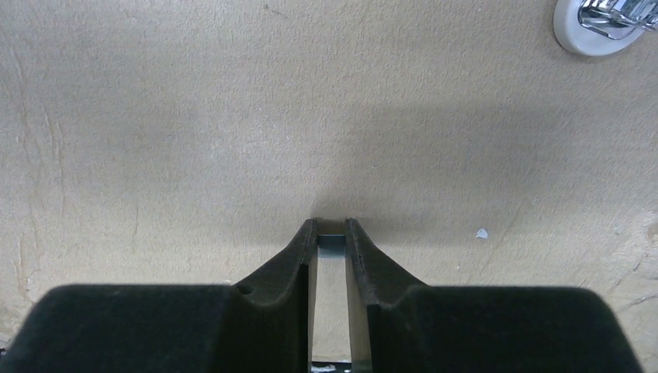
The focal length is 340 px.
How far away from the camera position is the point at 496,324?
0.032m

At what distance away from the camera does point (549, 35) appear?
4.44 inches

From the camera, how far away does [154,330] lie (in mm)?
32

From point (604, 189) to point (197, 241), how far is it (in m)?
0.181

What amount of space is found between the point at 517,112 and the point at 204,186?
0.129 metres

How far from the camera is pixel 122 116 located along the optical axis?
13.1cm

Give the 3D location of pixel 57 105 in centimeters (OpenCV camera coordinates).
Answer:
(-10.8, -3.4, 12.9)

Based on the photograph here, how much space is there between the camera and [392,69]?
0.120 m

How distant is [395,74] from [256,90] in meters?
0.051

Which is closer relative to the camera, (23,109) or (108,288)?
(108,288)

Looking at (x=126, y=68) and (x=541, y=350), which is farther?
(x=126, y=68)

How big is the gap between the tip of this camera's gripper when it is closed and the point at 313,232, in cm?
2.6

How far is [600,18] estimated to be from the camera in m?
0.103

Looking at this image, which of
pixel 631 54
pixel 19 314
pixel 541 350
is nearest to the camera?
pixel 541 350

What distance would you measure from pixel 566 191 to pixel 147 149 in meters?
0.176

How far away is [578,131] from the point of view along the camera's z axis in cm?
12.8

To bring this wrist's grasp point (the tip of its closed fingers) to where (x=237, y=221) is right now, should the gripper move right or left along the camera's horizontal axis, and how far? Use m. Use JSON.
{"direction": "left", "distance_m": 0.043}

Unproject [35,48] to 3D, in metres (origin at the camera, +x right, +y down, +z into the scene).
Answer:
(-0.108, -0.051, 0.119)

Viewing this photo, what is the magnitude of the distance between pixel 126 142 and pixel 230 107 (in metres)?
0.047

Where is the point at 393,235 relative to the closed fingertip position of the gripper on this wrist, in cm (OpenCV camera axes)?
(2.8, 0.4, 0.4)

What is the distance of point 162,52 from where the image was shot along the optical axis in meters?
0.119

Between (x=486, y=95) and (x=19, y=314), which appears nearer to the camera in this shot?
(x=486, y=95)

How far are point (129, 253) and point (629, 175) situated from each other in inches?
8.92

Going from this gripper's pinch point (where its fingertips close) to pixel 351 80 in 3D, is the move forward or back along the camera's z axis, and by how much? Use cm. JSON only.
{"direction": "back", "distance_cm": 2.8}

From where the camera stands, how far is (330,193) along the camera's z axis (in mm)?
145

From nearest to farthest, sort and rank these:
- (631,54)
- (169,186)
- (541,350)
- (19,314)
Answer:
1. (541,350)
2. (631,54)
3. (169,186)
4. (19,314)

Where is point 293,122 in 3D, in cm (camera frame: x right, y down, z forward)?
(-1.6, -2.7, 13.0)
